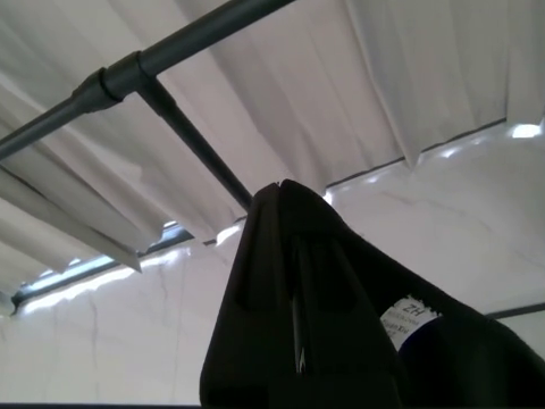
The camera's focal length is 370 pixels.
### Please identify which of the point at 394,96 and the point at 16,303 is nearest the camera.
point at 394,96

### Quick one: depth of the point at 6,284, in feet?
6.6

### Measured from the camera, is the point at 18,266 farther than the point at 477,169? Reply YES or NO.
YES

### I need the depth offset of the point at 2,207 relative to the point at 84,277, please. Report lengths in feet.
-1.3

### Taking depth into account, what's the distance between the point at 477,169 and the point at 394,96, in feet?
1.3

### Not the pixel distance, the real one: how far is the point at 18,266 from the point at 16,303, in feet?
1.2

